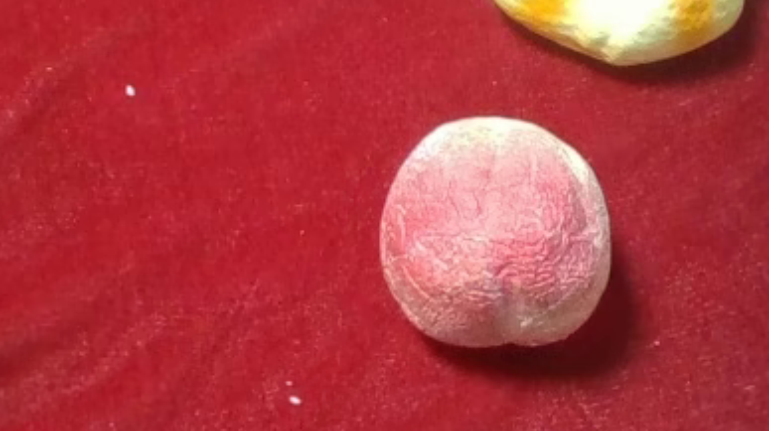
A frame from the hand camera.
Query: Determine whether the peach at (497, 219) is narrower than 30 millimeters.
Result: no
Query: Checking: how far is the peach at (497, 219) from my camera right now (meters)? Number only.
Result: 0.331
